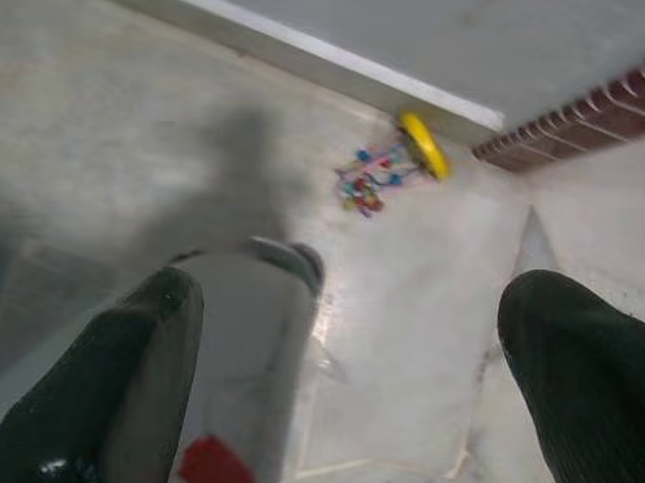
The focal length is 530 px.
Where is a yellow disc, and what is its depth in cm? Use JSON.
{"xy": [412, 124], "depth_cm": 55.5}
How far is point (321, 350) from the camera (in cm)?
64.1
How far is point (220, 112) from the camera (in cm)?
62.0
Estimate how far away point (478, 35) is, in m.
0.404
